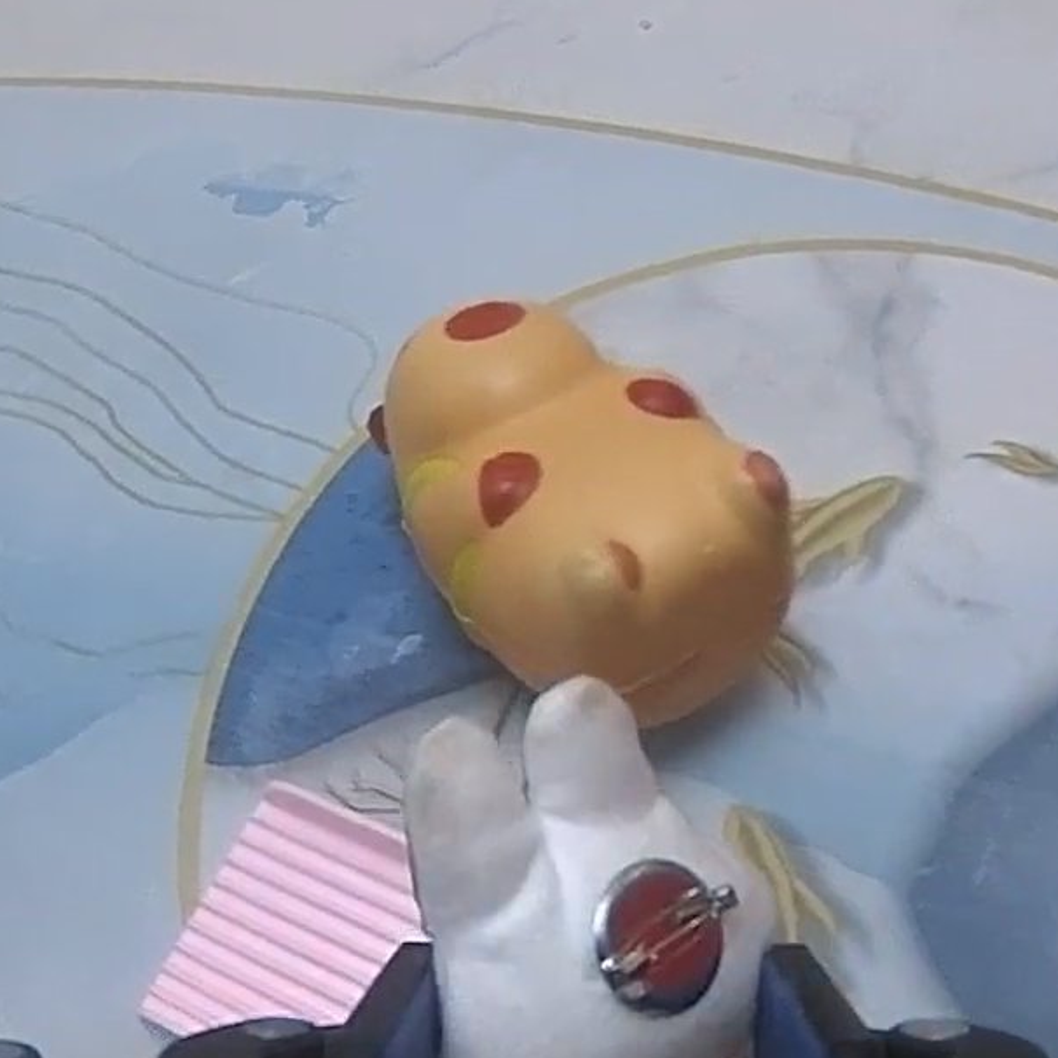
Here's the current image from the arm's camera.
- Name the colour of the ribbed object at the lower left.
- The ribbed object is pink.
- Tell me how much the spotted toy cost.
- I can't tell the spotted toy's price from the photo.
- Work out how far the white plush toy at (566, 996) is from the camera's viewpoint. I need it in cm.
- The distance between the lens and the white plush toy at (566, 996) is 12.4 cm.
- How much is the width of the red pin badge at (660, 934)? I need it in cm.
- The span of the red pin badge at (660, 934) from edge to edge is 1.3 cm.
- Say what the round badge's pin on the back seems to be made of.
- The pin seems to be made of shiny metal.
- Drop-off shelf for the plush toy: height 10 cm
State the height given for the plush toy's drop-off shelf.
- The drop-off shelf's height is given as 10 cm.
